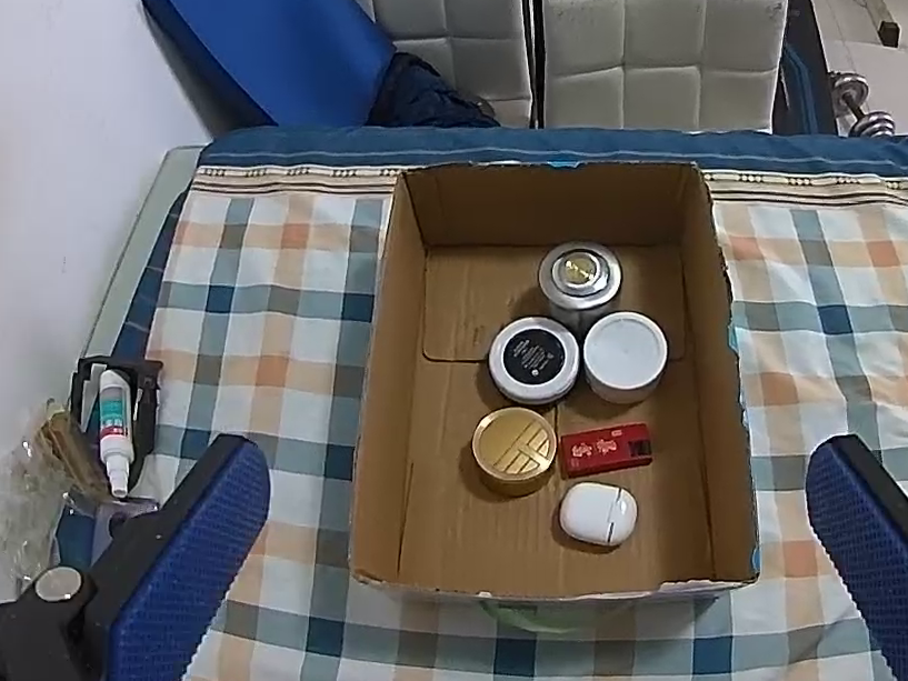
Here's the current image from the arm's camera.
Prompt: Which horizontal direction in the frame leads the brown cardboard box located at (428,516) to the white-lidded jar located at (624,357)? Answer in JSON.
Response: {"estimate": "right"}

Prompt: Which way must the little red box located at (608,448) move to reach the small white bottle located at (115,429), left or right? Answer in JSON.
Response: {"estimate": "left"}

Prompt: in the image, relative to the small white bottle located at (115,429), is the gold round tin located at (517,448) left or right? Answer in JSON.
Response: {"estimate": "right"}

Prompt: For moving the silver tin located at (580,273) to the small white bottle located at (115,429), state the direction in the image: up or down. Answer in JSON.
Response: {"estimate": "down"}

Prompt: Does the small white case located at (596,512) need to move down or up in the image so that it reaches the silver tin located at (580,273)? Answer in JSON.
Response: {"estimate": "up"}

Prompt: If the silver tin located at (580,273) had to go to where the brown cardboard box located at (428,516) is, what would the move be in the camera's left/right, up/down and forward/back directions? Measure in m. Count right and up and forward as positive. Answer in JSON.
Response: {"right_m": -0.119, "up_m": -0.185, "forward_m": -0.061}

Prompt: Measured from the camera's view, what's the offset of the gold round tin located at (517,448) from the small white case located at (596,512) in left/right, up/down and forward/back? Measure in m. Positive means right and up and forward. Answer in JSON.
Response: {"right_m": -0.058, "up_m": 0.042, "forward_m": 0.028}

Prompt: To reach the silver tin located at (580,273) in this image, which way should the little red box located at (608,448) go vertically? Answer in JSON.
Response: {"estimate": "up"}

